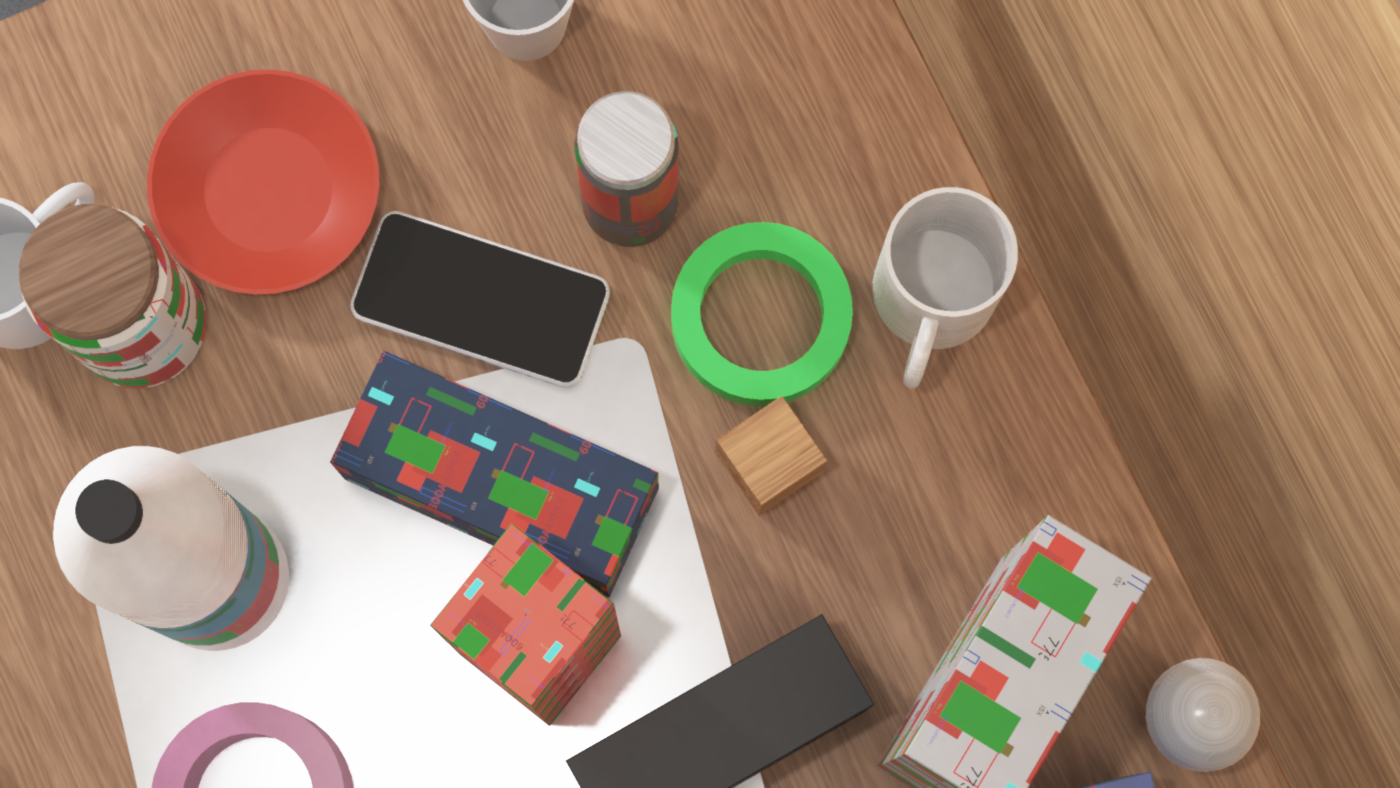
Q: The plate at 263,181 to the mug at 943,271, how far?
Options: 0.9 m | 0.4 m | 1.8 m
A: 0.4 m
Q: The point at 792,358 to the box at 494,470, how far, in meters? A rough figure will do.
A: 0.2 m.
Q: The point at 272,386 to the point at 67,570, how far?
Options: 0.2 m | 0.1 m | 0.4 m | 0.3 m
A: 0.3 m
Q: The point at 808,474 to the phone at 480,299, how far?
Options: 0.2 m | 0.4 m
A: 0.2 m
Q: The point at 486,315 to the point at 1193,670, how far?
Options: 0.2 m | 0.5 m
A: 0.5 m
